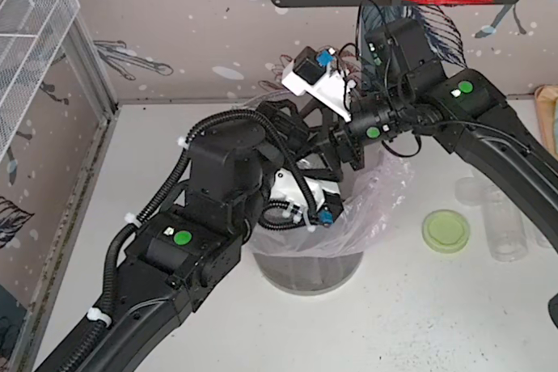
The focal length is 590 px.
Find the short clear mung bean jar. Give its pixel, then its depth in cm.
(506, 224), 101.2 cm
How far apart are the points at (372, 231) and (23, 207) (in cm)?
60.1
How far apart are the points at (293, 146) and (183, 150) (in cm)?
15.0
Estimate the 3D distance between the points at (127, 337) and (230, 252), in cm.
11.8
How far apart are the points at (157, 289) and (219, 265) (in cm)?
6.2
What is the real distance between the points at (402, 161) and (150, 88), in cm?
67.8
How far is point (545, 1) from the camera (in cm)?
111.5
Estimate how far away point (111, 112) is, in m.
1.270
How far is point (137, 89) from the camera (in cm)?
126.4
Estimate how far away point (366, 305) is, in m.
0.955
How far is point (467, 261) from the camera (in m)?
1.002
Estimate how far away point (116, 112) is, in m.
1.268
